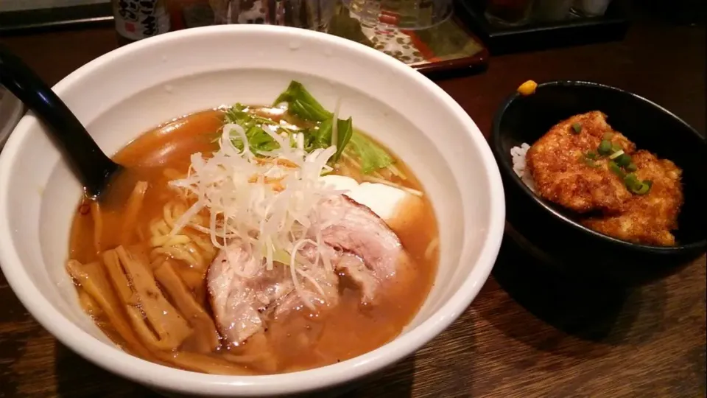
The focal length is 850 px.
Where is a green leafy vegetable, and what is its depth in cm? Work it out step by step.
Position in the image: (309, 132)
Edge pixels: (228, 110), (392, 157)
Size in the image = √((392 − 228)² + (157 − 110)²) = 171 px
Physical size ≈ 8.1 cm
Depth = focal length × physical size / size in the image = 850 × 8.1 / 171 = 40.3 cm
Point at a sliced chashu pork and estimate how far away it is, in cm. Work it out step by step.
Position in the image: (275, 285)
Edge pixels: (212, 307), (395, 234)
Size in the image = √((395 − 212)² + (307 − 234)²) = 197 px
Physical size ≈ 8.0 cm
Depth = focal length × physical size / size in the image = 850 × 8.0 / 197 = 34.5 cm
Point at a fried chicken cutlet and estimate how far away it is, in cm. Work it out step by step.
Position in the image: (607, 180)
Edge pixels: (539, 139), (676, 222)
Size in the image = √((676 − 539)² + (222 − 139)²) = 160 px
Physical size ≈ 7.6 cm
Depth = focal length × physical size / size in the image = 850 × 7.6 / 160 = 40.4 cm
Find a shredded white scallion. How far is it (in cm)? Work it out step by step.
Position in the image: (260, 202)
Edge pixels: (195, 153), (331, 265)
Size in the image = √((331 − 195)² + (265 − 153)²) = 176 px
Physical size ≈ 7.3 cm
Depth = focal length × physical size / size in the image = 850 × 7.3 / 176 = 35.3 cm
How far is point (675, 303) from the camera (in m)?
0.397
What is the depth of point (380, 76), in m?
0.392
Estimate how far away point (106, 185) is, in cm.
37.1
